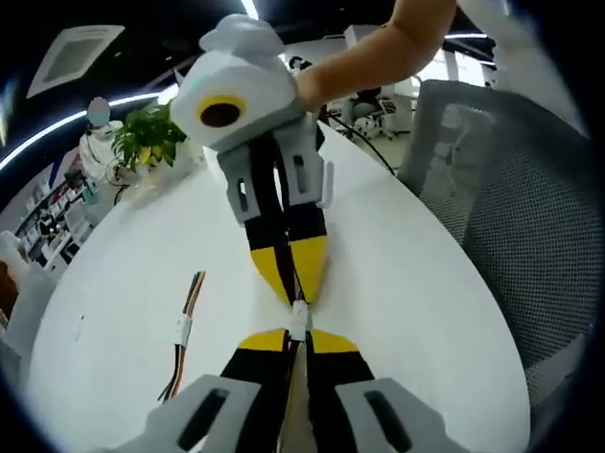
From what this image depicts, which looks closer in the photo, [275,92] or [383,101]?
[275,92]

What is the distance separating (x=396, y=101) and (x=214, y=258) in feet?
11.433

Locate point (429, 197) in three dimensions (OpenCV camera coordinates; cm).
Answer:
(18.2, -4.3, 24.8)

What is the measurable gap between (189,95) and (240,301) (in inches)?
6.64

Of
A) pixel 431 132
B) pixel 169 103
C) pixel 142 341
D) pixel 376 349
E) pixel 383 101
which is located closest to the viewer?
pixel 376 349

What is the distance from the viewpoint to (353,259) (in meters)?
0.186

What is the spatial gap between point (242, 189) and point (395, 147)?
9.680 ft

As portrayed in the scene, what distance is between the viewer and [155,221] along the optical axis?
37.6cm

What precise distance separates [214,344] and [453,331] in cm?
19.4

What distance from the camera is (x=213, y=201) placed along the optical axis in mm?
363

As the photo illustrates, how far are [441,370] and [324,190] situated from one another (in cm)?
15.0

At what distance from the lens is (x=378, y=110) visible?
246.2cm

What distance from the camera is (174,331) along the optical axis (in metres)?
0.152

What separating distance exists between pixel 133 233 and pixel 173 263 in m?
0.274

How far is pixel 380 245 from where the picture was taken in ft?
0.629

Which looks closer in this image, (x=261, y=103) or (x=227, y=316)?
(x=261, y=103)

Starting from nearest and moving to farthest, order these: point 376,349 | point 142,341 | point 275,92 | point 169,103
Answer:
1. point 275,92
2. point 376,349
3. point 142,341
4. point 169,103

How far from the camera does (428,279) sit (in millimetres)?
148

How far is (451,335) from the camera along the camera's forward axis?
0.103 meters

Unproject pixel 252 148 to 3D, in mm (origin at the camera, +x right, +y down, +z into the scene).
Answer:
(-37, -59, 142)

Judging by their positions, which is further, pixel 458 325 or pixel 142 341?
pixel 142 341

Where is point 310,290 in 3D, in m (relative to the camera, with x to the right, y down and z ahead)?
(0.005, 0.044, 0.133)

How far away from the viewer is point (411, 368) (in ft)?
0.316
